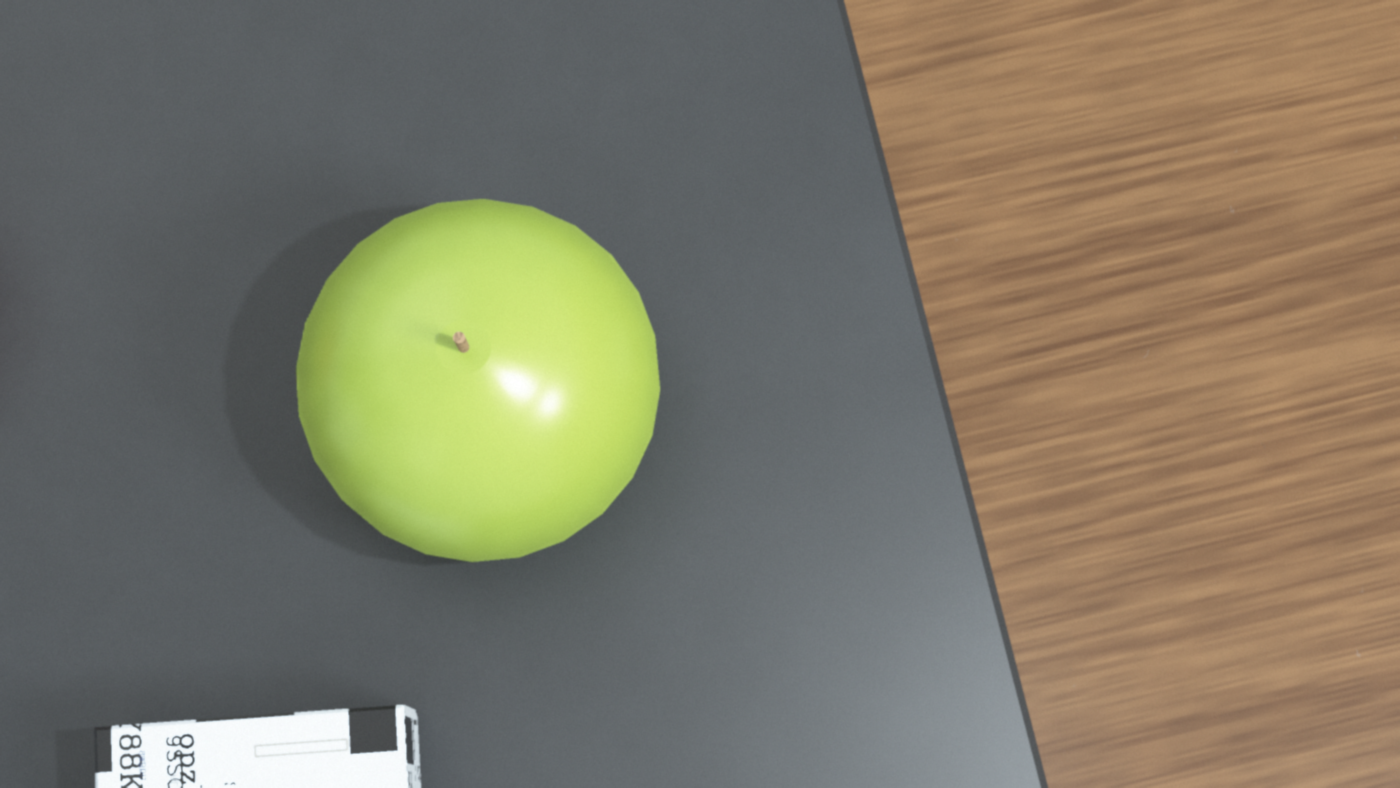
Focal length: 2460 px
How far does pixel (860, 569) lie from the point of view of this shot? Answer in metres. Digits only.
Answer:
0.582
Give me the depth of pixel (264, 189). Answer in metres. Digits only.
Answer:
0.598
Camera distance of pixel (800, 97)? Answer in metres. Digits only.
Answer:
0.602
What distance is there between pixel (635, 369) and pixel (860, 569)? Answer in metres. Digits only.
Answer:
0.085
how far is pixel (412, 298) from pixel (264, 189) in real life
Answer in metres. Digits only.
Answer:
0.096
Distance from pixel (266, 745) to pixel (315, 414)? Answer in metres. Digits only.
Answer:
0.077
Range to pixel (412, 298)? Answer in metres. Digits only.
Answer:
0.519
